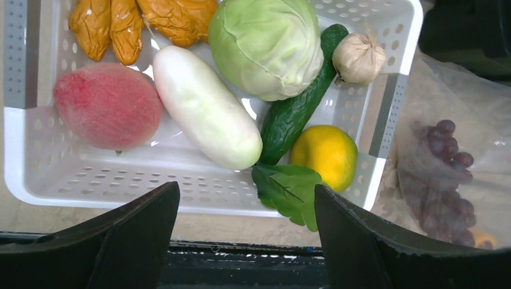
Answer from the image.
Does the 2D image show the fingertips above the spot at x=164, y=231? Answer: yes
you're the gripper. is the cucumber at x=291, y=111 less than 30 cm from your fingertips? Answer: yes
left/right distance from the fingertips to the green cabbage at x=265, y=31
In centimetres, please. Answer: right: 1.2 cm
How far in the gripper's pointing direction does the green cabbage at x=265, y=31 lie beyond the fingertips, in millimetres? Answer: ~99 mm
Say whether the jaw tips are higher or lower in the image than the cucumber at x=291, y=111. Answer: lower
